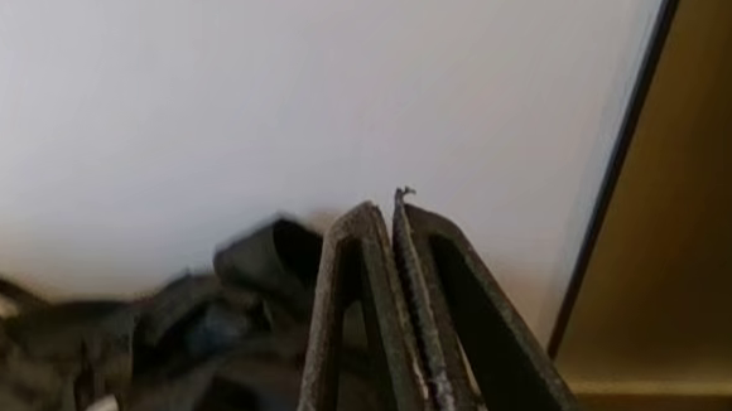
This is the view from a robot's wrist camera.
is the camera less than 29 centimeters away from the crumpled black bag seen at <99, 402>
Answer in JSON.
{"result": false}

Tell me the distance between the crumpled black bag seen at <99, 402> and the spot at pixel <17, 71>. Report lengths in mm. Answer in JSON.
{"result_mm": 282}

